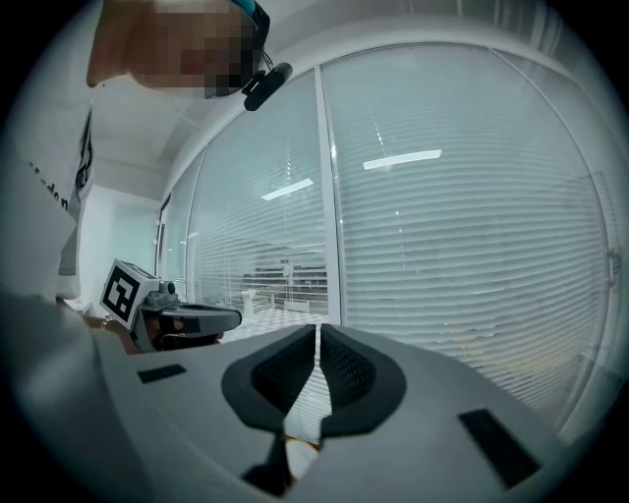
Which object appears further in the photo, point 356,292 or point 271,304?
point 271,304

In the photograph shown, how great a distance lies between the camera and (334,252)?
0.388m

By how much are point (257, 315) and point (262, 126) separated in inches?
36.29

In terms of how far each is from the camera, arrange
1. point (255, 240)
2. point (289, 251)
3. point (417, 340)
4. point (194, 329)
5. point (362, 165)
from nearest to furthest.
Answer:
point (194, 329)
point (417, 340)
point (362, 165)
point (289, 251)
point (255, 240)

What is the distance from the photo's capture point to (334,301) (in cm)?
37.0

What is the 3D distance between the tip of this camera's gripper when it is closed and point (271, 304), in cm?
43.6

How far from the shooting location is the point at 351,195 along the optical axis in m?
0.397

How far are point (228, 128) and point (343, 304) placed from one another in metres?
1.379

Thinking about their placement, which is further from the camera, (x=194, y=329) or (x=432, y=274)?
(x=432, y=274)

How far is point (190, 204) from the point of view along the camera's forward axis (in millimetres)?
918

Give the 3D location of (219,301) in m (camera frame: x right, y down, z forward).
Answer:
(-0.486, 0.250, 0.634)

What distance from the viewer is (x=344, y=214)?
40.1 centimetres

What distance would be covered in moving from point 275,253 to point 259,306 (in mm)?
210

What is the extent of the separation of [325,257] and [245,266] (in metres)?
0.352

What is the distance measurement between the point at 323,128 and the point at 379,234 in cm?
43.5

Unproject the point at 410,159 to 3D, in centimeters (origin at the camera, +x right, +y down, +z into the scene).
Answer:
(25.3, -24.9, 32.8)

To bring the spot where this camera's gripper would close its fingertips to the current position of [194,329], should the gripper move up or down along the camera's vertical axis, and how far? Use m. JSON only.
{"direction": "down", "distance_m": 0.046}

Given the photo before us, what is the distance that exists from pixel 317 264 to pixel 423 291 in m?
0.282

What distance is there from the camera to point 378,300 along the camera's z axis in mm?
343

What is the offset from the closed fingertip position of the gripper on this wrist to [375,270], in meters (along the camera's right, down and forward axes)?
(0.152, -0.003, 0.247)

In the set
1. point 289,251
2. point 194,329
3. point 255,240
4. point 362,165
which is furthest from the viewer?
point 255,240

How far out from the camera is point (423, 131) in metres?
0.308

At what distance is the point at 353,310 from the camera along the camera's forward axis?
36.7cm

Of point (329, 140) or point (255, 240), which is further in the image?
point (255, 240)

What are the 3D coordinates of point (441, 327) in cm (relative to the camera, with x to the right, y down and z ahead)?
(29.4, 18.3, 26.6)

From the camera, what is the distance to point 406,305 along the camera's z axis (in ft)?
1.025

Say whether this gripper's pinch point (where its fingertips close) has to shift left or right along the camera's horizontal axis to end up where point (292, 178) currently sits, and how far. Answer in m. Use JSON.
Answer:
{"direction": "left", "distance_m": 0.084}
